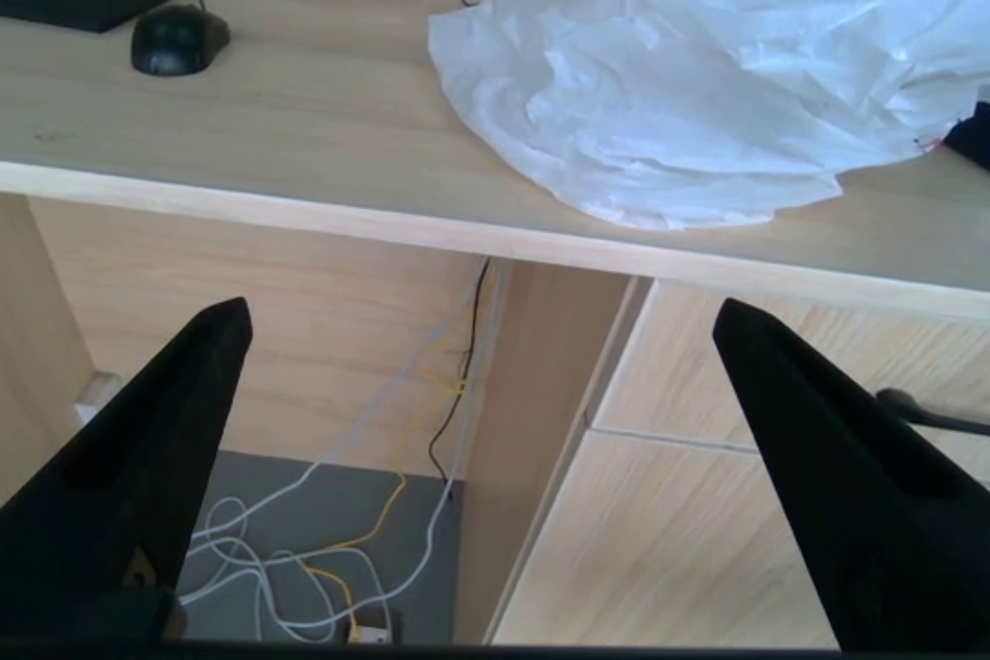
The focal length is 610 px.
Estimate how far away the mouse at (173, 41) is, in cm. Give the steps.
True span ≈ 6.4 cm
Edges: (132, 41), (228, 41)
Span in the image = 228 - 132 = 96 px
Depth = focal length * true span / span in the image = 610 * 6.4 / 96 = 40.7 cm
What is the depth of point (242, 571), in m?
1.091
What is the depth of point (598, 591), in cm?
55.4
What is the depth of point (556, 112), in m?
0.294
